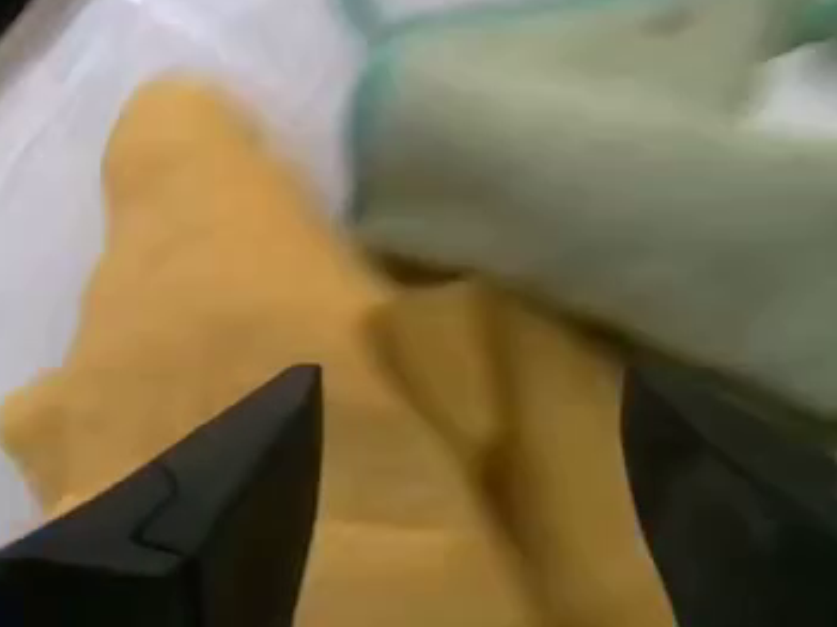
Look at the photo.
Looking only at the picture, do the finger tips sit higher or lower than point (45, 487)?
higher
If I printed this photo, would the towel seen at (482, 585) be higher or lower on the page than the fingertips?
lower
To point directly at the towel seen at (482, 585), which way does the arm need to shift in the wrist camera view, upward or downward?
down
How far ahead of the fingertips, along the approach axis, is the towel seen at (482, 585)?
8 millimetres
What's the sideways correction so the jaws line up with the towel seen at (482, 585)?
right: 2 millimetres
